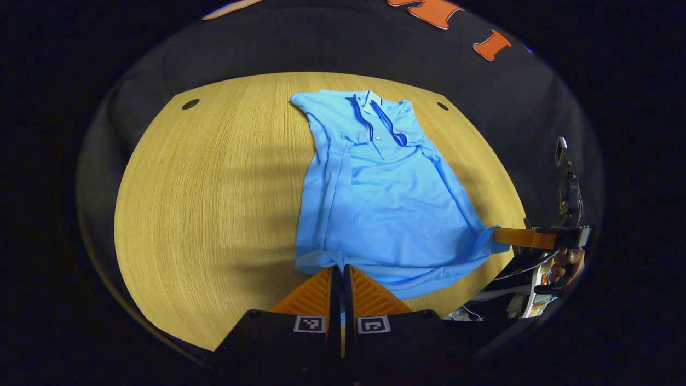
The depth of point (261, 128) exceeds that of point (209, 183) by 74 mm.
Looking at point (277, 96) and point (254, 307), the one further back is point (277, 96).
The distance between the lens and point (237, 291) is 159 mm.
